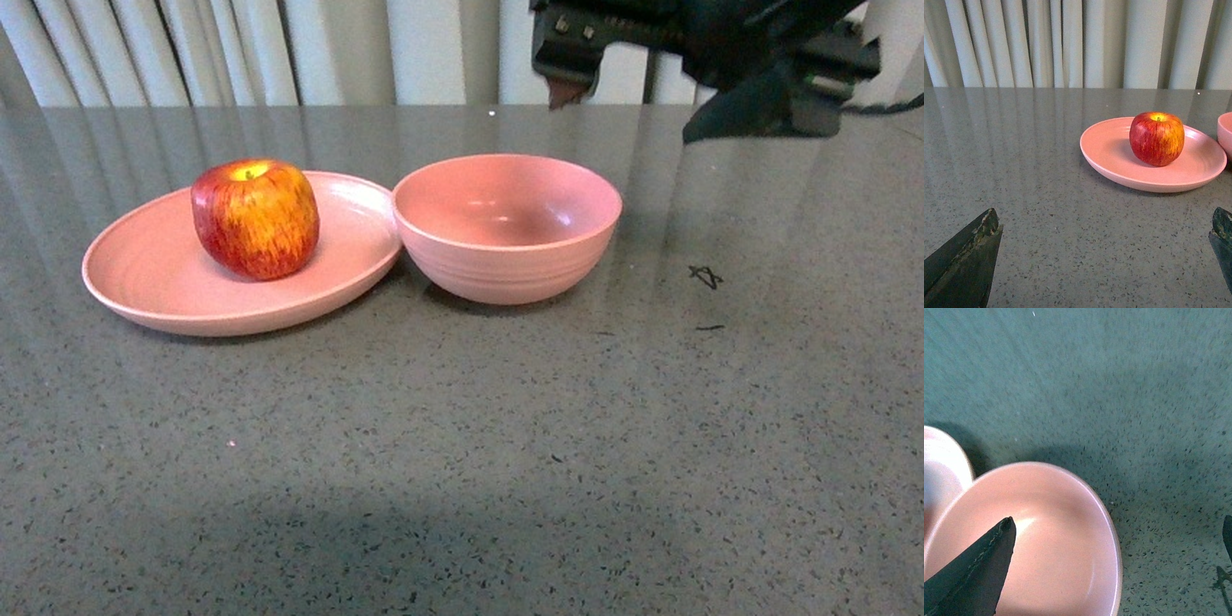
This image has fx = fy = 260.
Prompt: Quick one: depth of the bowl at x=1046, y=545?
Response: Approximately 21.0cm.

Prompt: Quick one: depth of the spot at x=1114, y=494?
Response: Approximately 21.2cm.

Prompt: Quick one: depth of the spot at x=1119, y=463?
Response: Approximately 22.0cm.

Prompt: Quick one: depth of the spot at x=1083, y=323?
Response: Approximately 29.1cm.

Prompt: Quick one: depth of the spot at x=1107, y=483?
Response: Approximately 21.7cm.

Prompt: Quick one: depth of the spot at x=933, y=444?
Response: Approximately 27.1cm.

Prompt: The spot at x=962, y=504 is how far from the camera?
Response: Approximately 19.1cm.

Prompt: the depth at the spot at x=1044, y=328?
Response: Approximately 30.8cm.

